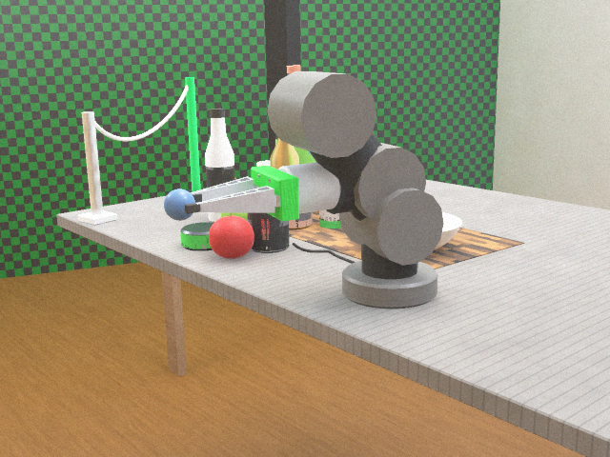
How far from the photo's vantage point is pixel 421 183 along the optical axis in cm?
103.1

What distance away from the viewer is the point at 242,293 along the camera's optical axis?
1.129 m

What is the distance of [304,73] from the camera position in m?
0.986

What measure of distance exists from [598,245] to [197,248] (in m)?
0.716

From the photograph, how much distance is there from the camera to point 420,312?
1.019m

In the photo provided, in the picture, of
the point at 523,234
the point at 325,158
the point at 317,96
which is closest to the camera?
the point at 317,96

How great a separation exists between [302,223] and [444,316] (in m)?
0.519

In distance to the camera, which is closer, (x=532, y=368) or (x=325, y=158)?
(x=532, y=368)

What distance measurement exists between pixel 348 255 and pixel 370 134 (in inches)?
14.62

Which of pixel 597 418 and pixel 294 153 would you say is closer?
pixel 597 418

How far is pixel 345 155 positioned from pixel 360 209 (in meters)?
0.097

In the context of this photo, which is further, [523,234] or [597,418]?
[523,234]

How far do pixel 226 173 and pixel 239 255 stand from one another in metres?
0.301

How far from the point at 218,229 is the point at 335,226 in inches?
11.64

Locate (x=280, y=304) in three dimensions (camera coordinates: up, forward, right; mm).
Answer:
(-109, 1064, -35)

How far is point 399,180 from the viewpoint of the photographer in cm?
101.6

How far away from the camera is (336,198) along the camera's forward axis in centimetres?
100.8

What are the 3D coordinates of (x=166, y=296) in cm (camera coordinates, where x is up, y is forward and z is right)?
(-26.4, 287.6, -53.8)

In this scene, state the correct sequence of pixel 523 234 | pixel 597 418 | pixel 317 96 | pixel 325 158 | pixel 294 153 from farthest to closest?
pixel 294 153, pixel 523 234, pixel 325 158, pixel 317 96, pixel 597 418

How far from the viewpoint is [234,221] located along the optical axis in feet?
4.153

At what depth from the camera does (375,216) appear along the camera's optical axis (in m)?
1.009

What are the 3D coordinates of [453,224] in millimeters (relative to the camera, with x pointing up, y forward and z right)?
(8, 1334, 266)

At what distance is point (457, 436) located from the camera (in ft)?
8.018
